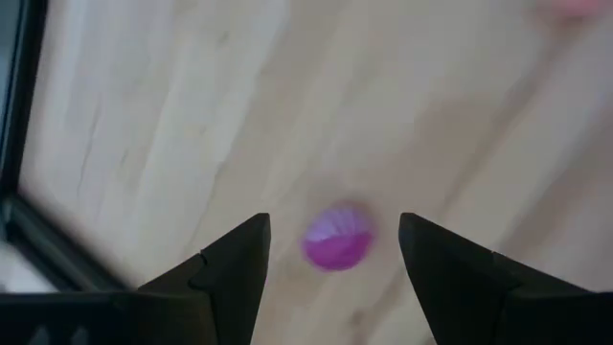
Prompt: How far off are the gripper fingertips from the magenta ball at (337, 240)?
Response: Distance is 12.1 cm.

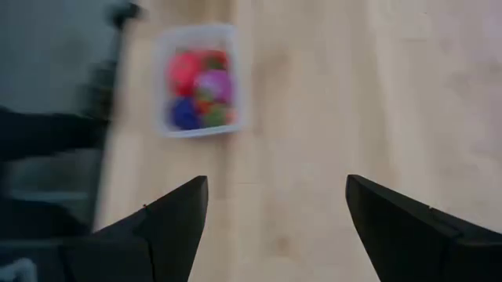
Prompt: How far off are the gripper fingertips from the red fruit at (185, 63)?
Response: Distance is 29.4 cm.

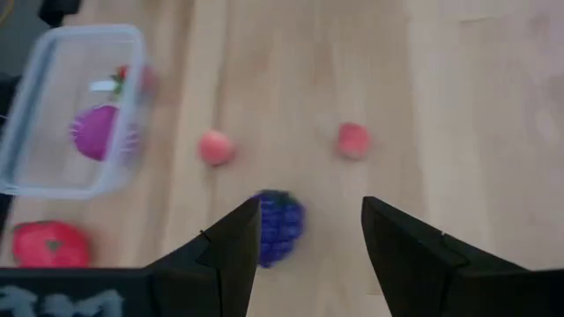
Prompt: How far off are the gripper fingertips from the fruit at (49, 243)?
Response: Distance is 25.7 cm.

